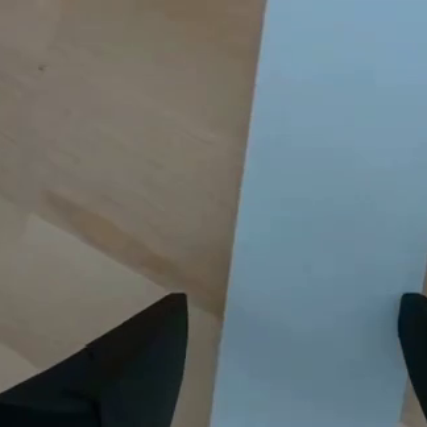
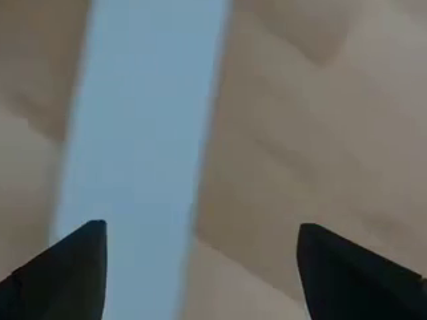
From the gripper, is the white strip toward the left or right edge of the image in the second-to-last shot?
Right
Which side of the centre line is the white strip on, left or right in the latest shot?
Left
